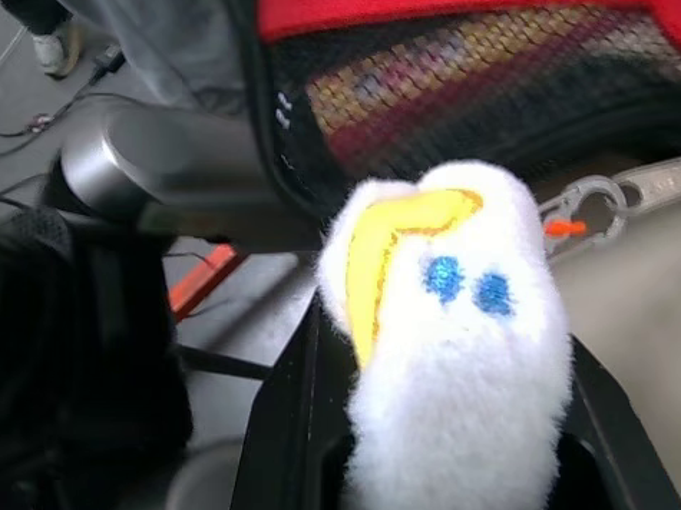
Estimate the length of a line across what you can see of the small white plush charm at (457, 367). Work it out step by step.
Actual size: about 2.5 cm
Edges: (361, 375), (571, 358)
Size in the image = sqrt((571 - 361)^2 + (375 - 358)^2) = 211 px
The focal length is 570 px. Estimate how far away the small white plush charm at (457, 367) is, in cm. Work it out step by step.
Depth = focal length * actual size / size in the image = 570 * 2.5 / 211 = 6.8 cm
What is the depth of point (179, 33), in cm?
67.5
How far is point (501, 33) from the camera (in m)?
0.149
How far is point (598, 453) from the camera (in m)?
0.060
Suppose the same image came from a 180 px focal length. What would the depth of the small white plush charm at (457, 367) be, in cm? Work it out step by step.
Depth = focal length * actual size / size in the image = 180 * 2.5 / 211 = 2.1 cm
